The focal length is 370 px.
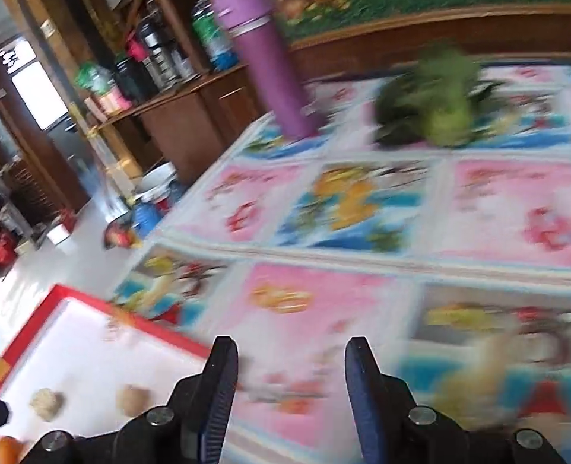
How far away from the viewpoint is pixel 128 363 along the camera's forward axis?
26.3 centimetres

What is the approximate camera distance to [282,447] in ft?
0.585

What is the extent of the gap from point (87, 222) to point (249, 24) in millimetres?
3077

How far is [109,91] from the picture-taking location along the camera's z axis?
1609 millimetres

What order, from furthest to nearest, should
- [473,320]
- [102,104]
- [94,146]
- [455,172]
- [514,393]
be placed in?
[94,146] > [102,104] > [455,172] > [473,320] > [514,393]

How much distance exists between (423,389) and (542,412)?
2.68 inches

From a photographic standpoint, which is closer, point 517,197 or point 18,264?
point 517,197

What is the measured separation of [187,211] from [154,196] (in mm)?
1441

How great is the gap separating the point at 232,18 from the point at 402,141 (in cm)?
24.6

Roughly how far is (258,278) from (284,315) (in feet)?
0.165

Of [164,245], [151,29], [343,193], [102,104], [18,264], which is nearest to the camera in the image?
[343,193]

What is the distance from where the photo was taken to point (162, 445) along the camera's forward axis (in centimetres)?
6.5

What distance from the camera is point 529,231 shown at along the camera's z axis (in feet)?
0.712

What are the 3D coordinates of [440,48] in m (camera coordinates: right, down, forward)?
(0.149, -0.180, 0.300)

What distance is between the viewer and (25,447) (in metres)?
0.213

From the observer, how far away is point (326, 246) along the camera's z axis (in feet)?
0.960

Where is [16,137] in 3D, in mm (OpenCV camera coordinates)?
(-2620, -964, 2783)

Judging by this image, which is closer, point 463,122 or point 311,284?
point 311,284

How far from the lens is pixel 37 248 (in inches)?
122.20

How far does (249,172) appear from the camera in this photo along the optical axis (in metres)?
0.450

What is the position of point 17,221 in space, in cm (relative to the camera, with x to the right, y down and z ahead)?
(-269.8, -15.0, 296.4)

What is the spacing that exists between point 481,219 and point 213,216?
0.896ft

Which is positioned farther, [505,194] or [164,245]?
[164,245]
